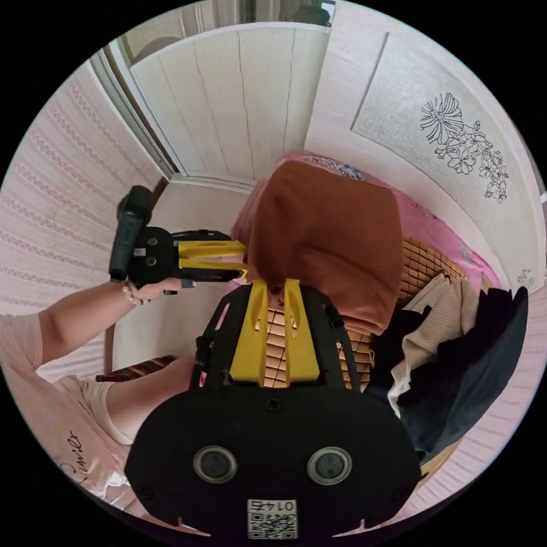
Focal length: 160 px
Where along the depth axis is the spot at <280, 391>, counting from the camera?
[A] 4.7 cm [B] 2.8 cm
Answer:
[A] 4.7 cm
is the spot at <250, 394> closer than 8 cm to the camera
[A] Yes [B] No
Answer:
[A] Yes
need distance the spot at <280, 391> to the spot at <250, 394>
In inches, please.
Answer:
0.4 in
